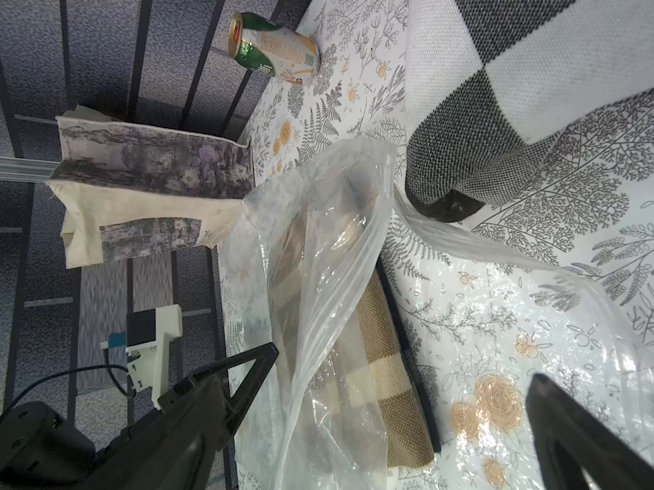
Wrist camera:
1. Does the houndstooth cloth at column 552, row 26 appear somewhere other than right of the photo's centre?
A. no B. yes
A. no
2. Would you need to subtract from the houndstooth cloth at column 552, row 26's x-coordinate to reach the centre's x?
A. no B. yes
B. yes
